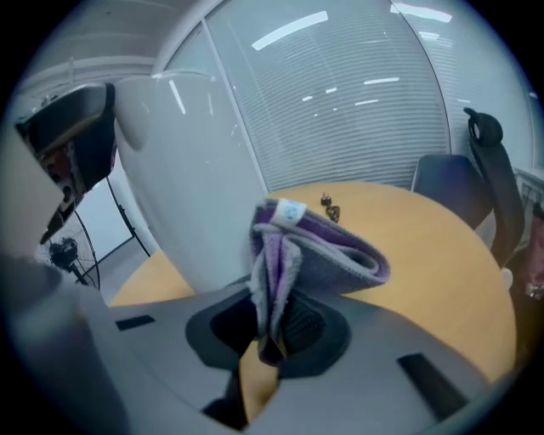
[INFO] farther one between the point at (331, 207) and the point at (298, 231): the point at (331, 207)
[INFO] depth reading for the point at (308, 126): 54.8 cm
[INFO] the point at (279, 114) camera depth: 57.4 cm
[INFO] depth at the point at (270, 161): 73.6 cm
[INFO] the point at (257, 112) distance from viewpoint: 61.0 cm
[INFO] the point at (321, 132) camera depth: 53.8 cm
